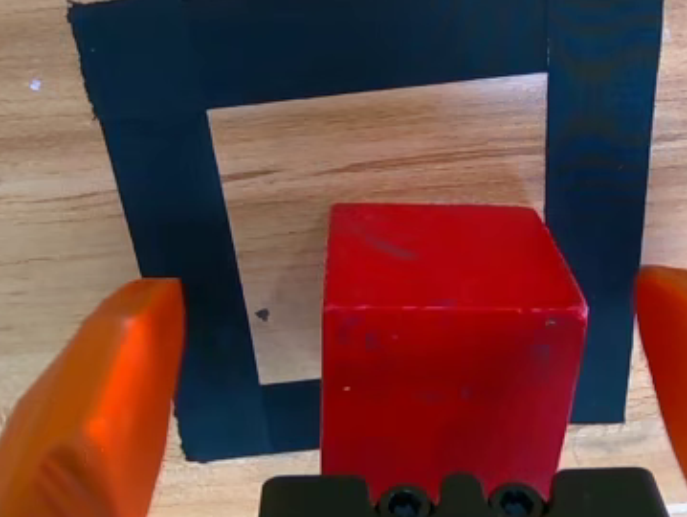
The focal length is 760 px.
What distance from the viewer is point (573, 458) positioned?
0.176m

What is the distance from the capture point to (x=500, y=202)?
0.476 feet

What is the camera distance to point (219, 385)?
0.167 m

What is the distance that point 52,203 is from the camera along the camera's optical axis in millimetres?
147

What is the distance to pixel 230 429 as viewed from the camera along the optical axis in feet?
0.566

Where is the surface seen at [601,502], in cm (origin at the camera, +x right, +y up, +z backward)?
(2.6, -2.5, -7.6)

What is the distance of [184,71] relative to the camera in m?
0.135

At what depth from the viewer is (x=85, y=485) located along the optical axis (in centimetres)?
9.5

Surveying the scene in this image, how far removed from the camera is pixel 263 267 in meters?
0.153

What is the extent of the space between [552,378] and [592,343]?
2.15 inches

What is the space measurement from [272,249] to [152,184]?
1.04 inches

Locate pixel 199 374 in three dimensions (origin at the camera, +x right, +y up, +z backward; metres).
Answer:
(-0.031, -0.025, -0.166)

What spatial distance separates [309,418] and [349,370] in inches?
2.46

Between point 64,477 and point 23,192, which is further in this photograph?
point 23,192

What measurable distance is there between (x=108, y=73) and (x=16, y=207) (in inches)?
1.33

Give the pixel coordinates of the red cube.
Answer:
[446, 332]

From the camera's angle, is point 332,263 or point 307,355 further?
point 307,355

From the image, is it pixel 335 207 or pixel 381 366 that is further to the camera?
pixel 335 207
